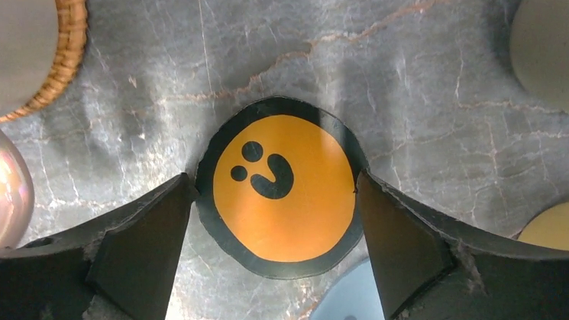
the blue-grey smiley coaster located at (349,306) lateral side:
Right.
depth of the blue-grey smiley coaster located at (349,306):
175 millimeters.
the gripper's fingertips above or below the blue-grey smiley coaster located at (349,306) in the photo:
Above.
